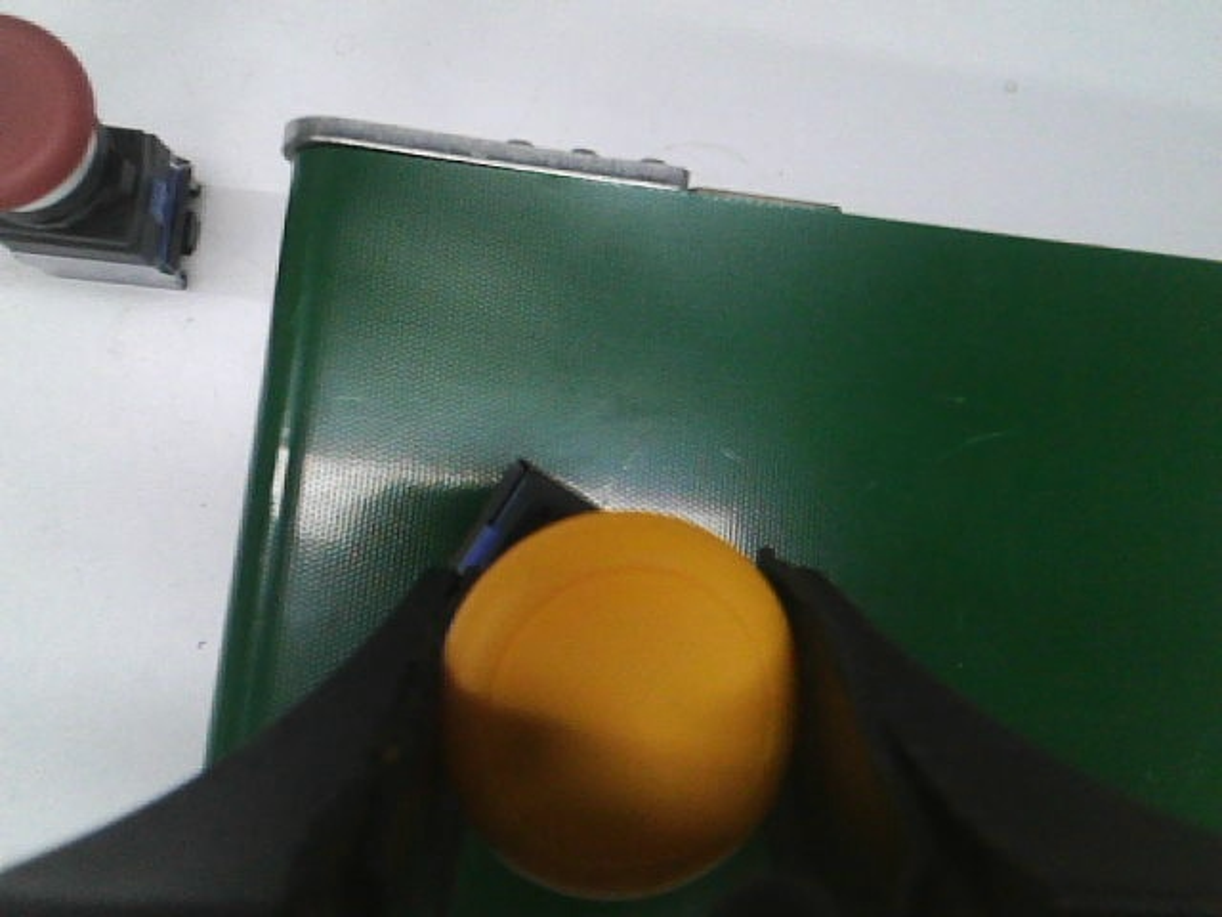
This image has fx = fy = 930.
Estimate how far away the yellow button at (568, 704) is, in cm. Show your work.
Real size ≈ 3.9 cm
Opposite edges: (443, 704), (793, 704)
Apparent size = 793 - 443 = 350 px
Depth = focal length × real size / apparent size = 930 × 3.9 / 350 = 10.4 cm
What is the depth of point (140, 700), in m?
0.232
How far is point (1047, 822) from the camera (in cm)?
6.8
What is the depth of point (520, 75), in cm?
26.4
